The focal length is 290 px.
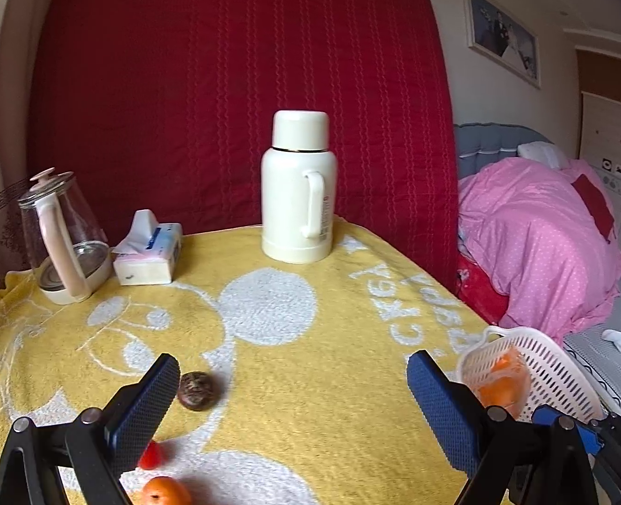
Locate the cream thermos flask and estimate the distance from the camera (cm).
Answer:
[298, 190], 42.1 cm

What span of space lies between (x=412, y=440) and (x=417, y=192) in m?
1.041

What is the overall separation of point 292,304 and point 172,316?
16.0 centimetres

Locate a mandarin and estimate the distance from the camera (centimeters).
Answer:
(166, 499), 12.4 centimeters

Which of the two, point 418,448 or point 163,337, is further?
point 163,337

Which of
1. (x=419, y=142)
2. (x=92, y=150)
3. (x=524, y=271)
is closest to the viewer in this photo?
(x=92, y=150)

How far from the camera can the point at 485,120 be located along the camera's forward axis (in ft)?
4.743

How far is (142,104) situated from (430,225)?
1202mm

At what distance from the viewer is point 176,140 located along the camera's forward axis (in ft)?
2.651

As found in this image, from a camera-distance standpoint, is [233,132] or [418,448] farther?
[233,132]

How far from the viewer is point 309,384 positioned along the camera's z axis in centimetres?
27.0

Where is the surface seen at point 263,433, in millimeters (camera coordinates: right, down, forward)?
(-40, 161, 216)

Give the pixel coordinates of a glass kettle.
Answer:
(64, 241)

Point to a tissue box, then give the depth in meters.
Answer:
[148, 255], 0.382 meters

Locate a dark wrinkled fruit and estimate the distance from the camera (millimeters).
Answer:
(197, 391), 227 millimeters

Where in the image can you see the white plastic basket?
(560, 376)

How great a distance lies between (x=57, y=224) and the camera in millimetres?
255

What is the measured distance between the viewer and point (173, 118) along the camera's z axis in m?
0.788

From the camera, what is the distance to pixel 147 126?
764mm

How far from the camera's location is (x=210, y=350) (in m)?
0.297

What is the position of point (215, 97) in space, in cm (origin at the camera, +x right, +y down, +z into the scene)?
(-30.5, -52.5, 81.6)

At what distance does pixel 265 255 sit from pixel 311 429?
1.062ft

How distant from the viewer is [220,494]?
0.158 metres
